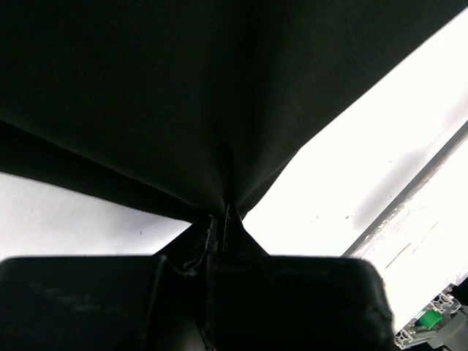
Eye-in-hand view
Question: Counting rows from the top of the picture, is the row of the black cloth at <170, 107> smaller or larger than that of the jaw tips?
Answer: smaller

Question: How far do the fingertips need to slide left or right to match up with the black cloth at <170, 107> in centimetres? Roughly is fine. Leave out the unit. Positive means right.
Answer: -2

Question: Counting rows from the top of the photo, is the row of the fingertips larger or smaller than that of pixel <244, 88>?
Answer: larger

